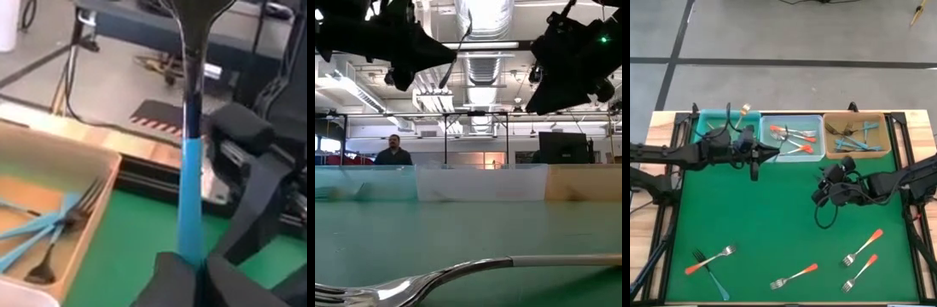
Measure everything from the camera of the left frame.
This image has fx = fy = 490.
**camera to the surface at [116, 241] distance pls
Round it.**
52 centimetres

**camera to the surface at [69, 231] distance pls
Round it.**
51 centimetres

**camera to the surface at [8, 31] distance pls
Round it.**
366 centimetres

